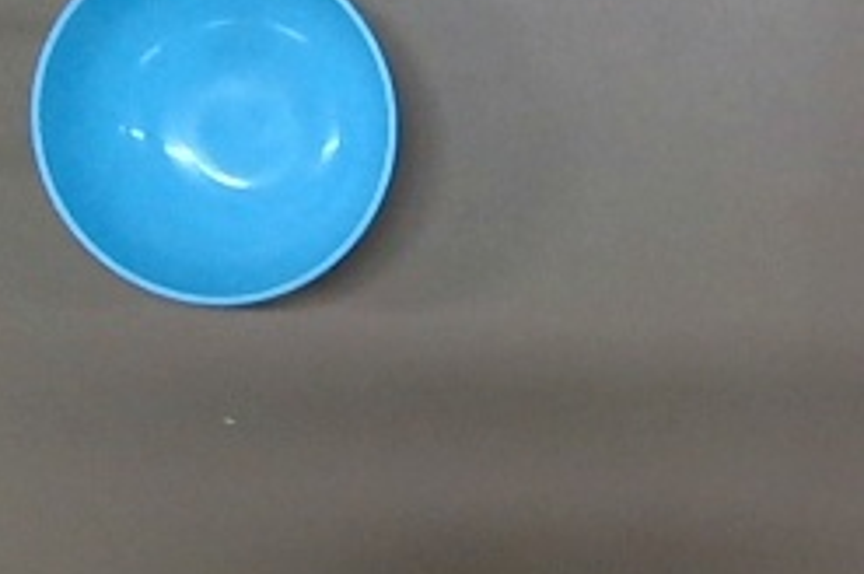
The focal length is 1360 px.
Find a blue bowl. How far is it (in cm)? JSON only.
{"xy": [211, 120], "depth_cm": 53.2}
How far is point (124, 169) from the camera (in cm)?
52.0
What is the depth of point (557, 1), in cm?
54.2
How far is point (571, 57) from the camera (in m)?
0.545
